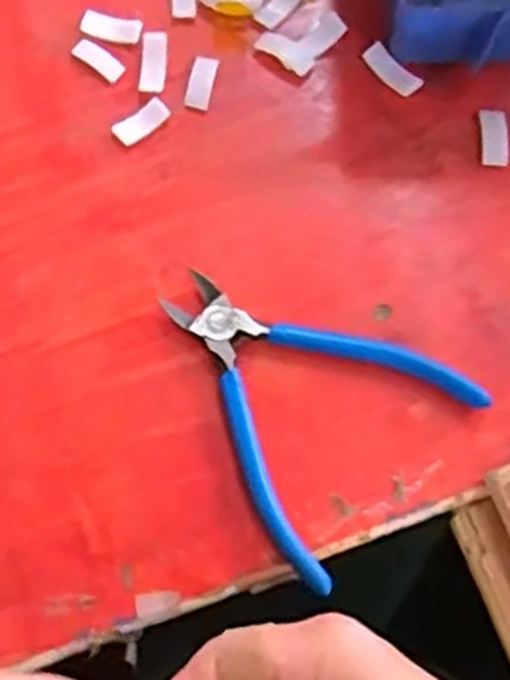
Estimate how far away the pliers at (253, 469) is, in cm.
41.9
